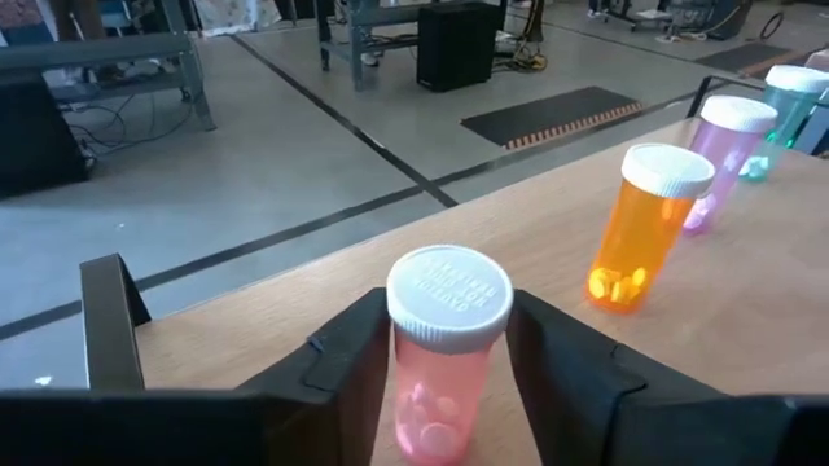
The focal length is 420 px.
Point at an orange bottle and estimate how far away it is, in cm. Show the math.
Pixel: (644, 229)
Edge pixels: (611, 310), (676, 147)
Span in the image = √((676 − 611)² + (310 − 147)²) = 175 px
True span ≈ 6.5 cm
Distance from the camera = focal length × true span / span in the image = 420 × 6.5 / 175 = 15.6 cm
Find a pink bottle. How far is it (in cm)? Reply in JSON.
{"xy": [446, 350], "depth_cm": 8.8}
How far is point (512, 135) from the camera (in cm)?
254.9
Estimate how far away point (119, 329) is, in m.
0.12
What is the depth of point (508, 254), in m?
0.19
